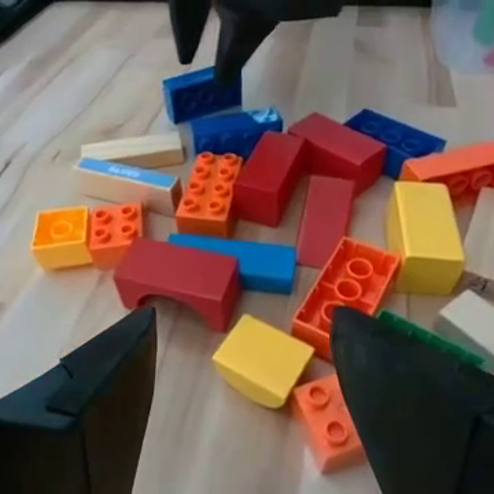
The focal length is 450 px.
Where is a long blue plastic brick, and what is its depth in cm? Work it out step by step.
Pixel: (195, 96)
Edge pixels: (165, 102), (241, 82)
Apparent size = √((241 - 165)² + (102 - 82)²) = 79 px
Real size ≈ 6.1 cm
Distance from the camera = focal length × real size / apparent size = 450 × 6.1 / 79 = 34.7 cm
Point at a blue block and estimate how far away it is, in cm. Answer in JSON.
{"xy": [266, 260], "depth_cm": 24.9}
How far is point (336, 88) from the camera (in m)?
0.40
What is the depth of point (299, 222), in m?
0.28
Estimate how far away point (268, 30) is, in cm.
30.9
